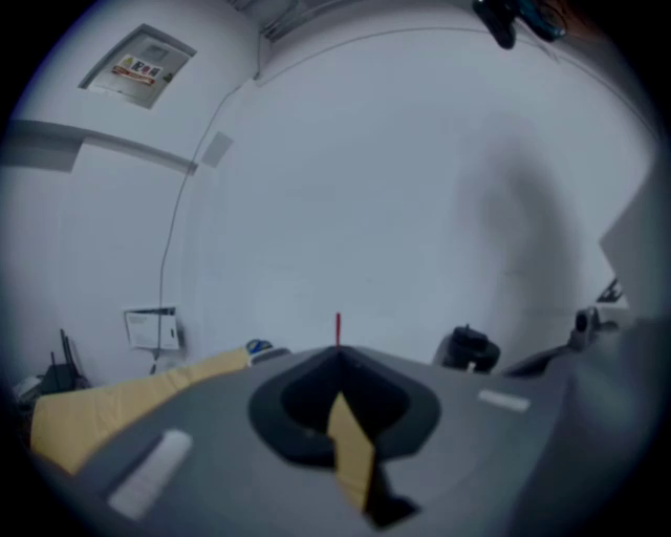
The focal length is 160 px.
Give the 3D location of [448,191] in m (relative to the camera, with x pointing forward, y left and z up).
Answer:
(0.250, -0.214, 0.150)

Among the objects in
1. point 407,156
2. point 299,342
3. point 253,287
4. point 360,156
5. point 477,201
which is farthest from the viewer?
point 253,287

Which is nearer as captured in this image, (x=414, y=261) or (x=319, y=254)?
(x=414, y=261)

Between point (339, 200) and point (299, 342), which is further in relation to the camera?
point (299, 342)

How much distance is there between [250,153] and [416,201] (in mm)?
675

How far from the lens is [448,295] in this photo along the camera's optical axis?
251mm

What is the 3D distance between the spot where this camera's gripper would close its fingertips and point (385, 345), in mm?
232

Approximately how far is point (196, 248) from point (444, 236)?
102.5cm

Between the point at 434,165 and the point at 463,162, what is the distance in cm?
6.4

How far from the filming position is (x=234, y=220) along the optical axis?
1.724 ft

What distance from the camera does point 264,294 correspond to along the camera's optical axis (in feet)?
1.45

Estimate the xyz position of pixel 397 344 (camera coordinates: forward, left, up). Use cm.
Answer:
(28.7, -12.2, -15.1)

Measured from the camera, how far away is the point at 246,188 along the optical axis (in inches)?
19.96

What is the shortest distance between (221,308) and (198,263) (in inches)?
12.35

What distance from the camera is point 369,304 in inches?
12.38

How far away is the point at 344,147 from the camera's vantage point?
344mm

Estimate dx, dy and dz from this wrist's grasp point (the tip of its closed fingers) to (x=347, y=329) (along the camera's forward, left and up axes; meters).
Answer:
(0.223, -0.016, -0.080)

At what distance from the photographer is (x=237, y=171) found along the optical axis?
55.4cm

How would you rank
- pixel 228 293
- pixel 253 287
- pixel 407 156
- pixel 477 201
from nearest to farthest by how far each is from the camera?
pixel 477 201 → pixel 407 156 → pixel 253 287 → pixel 228 293

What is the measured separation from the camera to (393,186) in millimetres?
296

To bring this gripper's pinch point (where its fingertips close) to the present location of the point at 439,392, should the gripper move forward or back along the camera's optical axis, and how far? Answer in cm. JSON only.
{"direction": "back", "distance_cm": 6.5}

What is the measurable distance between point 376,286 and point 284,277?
0.791 ft

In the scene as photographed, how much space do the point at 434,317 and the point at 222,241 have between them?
2.405 feet

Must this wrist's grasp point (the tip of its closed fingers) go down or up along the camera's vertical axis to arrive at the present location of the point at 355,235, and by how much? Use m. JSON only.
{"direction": "up", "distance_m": 0.125}

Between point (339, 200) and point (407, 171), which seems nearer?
point (407, 171)

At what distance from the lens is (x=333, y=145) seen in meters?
0.36

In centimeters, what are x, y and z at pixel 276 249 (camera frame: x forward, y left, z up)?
(42.4, 16.9, 5.6)
